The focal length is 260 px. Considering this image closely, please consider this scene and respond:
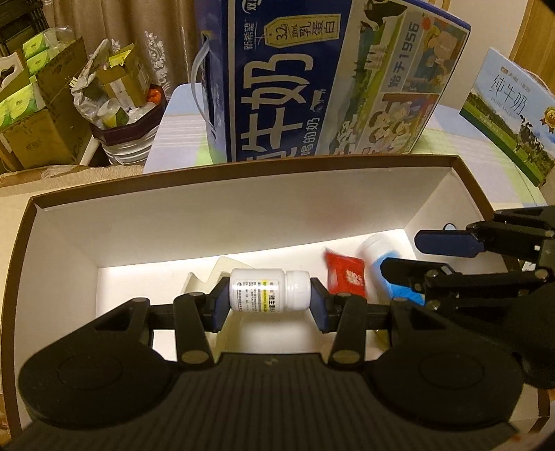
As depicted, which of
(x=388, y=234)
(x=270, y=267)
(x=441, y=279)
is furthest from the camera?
(x=388, y=234)

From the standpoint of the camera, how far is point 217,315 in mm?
103

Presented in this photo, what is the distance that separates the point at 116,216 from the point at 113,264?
88 mm

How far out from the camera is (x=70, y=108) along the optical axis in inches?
25.74

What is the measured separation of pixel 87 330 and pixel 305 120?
21.8cm

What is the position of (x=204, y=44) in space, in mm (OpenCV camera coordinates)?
(-52, -136, 163)

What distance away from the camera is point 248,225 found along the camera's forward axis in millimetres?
203

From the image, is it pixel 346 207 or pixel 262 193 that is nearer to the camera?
pixel 262 193

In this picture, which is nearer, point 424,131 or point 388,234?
point 388,234

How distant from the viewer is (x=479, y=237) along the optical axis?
0.416 ft

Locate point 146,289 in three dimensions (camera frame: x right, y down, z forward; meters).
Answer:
(-0.117, 0.065, 0.217)

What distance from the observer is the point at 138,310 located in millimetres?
84

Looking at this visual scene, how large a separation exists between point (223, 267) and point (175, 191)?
8.0 centimetres

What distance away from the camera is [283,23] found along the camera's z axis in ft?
0.435

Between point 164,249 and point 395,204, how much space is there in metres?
0.212

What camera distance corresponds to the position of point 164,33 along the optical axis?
3.285 feet

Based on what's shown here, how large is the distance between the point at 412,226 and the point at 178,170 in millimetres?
240

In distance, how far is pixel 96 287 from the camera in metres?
0.207

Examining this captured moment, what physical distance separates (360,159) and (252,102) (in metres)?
0.091

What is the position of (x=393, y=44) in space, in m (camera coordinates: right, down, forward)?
(0.107, -0.154, 0.171)

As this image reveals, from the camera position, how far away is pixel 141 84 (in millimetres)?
726

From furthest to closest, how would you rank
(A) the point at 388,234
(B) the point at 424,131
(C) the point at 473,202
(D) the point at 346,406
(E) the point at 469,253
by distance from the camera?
(B) the point at 424,131
(A) the point at 388,234
(C) the point at 473,202
(E) the point at 469,253
(D) the point at 346,406

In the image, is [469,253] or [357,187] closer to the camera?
[469,253]
